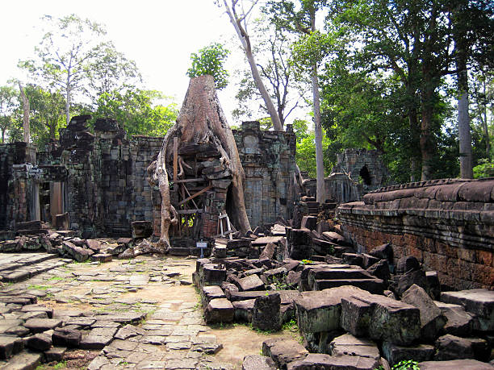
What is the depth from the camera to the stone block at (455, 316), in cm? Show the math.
Edge pixels: (434, 301), (470, 334)
True size parallel to the image plane ≈ 41.0 cm
Size in the image = √((470 − 434)² + (334 − 301)²) = 49 px
Focal length ≈ 390 px
Depth = focal length × true size / size in the image = 390 × 41.0 / 49 = 326.3 cm
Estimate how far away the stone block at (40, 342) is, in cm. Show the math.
Edge pixels: (25, 342), (52, 342)
True size parallel to the image plane ≈ 29.6 cm
Size in the image = 52 − 25 = 27 px
Depth = focal length × true size / size in the image = 390 × 29.6 / 27 = 427.6 cm
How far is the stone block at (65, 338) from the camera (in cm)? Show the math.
Edge pixels: (51, 336), (81, 338)
True size parallel to the image plane ≈ 34.3 cm
Size in the image = √((81 − 51)² + (338 − 336)²) = 30 px
Depth = focal length × true size / size in the image = 390 × 34.3 / 30 = 445.9 cm
